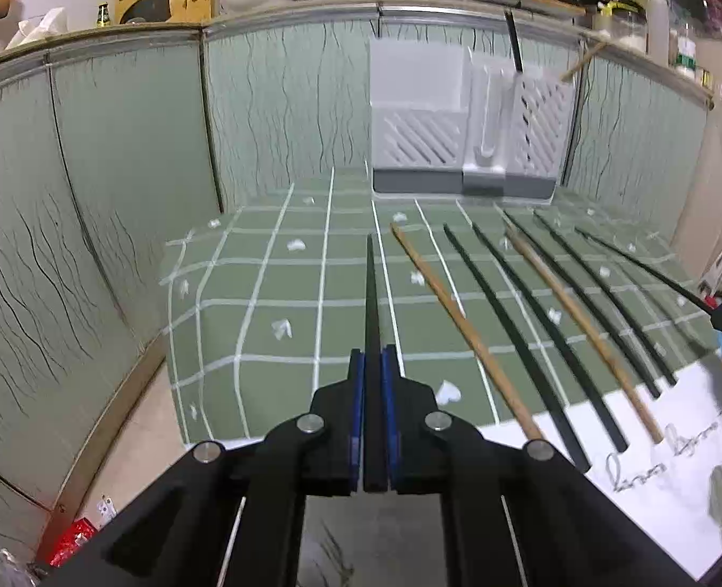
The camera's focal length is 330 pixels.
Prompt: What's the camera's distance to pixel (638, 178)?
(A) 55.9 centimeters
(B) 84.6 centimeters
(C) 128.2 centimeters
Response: A

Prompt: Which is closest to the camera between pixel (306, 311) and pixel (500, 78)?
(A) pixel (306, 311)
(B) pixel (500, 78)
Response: A

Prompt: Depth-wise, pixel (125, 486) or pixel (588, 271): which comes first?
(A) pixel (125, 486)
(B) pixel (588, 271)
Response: B

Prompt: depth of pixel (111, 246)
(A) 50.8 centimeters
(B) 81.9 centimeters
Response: A

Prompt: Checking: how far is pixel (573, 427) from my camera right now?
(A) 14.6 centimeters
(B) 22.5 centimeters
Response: A

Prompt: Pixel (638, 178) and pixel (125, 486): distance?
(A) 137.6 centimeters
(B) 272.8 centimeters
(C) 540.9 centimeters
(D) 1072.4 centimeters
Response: A

